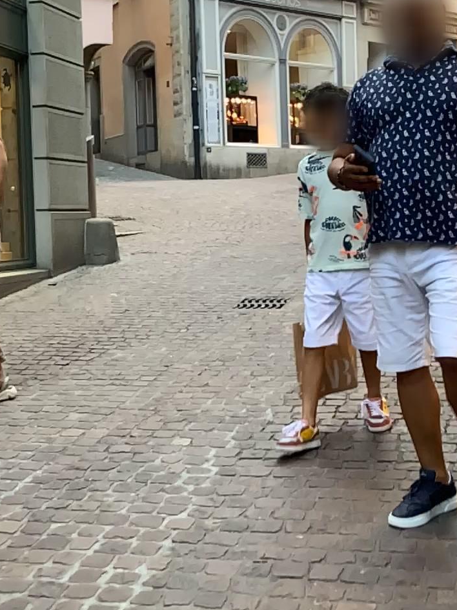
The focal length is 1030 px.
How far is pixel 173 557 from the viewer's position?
3170mm

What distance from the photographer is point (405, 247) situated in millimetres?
3238

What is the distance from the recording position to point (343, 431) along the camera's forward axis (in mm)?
4250

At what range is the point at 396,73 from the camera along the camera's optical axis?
3325 mm

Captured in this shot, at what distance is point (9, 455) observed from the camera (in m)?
4.26

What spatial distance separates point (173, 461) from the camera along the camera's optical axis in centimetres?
411

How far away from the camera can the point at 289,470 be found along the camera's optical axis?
12.8 ft

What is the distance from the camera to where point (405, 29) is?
330 cm

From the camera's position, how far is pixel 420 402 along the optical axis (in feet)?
11.2

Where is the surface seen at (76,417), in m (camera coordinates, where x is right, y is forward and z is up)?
(-0.70, 4.82, -0.52)
